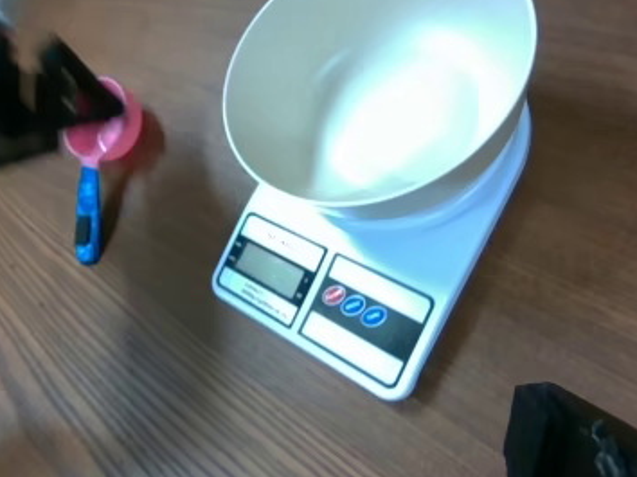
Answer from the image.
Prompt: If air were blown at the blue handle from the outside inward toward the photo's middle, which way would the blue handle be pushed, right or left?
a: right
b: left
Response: a

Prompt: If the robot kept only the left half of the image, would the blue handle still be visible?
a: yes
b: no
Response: a

